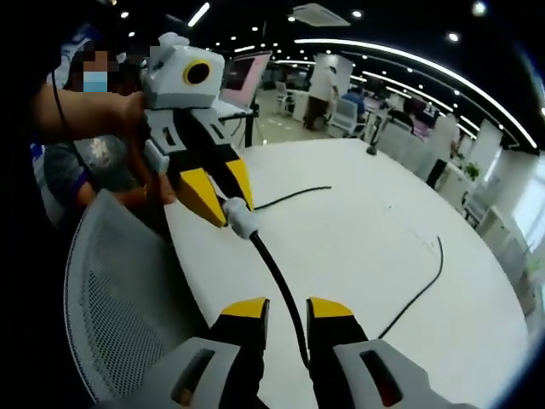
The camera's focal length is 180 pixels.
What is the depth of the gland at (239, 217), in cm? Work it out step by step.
Actual size ≈ 3.2 cm
Edges: (225, 199), (252, 234)
Size in pixels = √((252 − 225)² + (234 − 199)²) = 44 px
Distance = focal length × actual size / size in pixels = 180 × 3.2 / 44 = 13.1 cm
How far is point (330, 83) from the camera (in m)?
2.656
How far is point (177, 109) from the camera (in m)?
0.137
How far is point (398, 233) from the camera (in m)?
0.438
